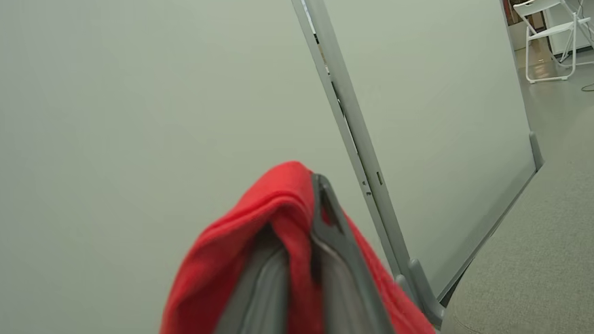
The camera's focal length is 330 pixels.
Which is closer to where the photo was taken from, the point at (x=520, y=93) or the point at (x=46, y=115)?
the point at (x=46, y=115)
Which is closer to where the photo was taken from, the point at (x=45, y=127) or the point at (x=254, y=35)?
the point at (x=45, y=127)
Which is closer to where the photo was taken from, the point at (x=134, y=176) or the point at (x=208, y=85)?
the point at (x=134, y=176)
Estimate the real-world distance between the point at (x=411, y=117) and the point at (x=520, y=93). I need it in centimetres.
75.8 cm
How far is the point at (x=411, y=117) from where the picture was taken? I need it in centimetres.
88.7 cm
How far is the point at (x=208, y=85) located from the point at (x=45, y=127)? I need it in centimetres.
24.6 cm
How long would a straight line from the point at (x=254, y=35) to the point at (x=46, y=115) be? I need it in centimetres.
37.0 cm
